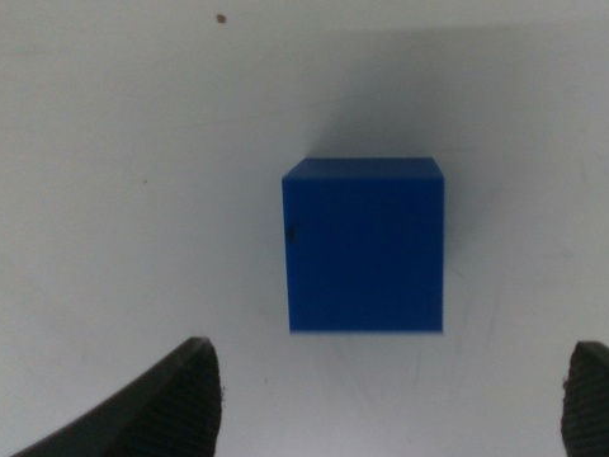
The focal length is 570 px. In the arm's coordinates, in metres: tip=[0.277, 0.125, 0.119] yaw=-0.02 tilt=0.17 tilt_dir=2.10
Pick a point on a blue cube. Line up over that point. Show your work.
Blue cube: pixel (364, 203)
Where the gripper would land: (399, 290)
Error right in the picture ≈ -0.011 m
Error up in the picture ≈ 0.028 m
Picture right, in the arm's axes = (cos(yaw), sin(yaw)) = (cos(-0.02), sin(-0.02)) = (1.000, -0.020)
Picture up, in the arm's axes = (-sin(yaw), cos(yaw)) = (0.020, 1.000)
Move = error right × picture right + error up × picture up = -0.011 × (1.000, -0.020) + 0.028 × (0.020, 1.000) = (-0.010, 0.028) m
New position = tip + move = (0.277, 0.125) + (-0.010, 0.028) = (0.267, 0.153) m
Distance to move = √((-0.010)² + 0.028²) = 0.030 m
Lined up to begin with (within 0.02 m)? 0.030 ≥ 0.02, so no
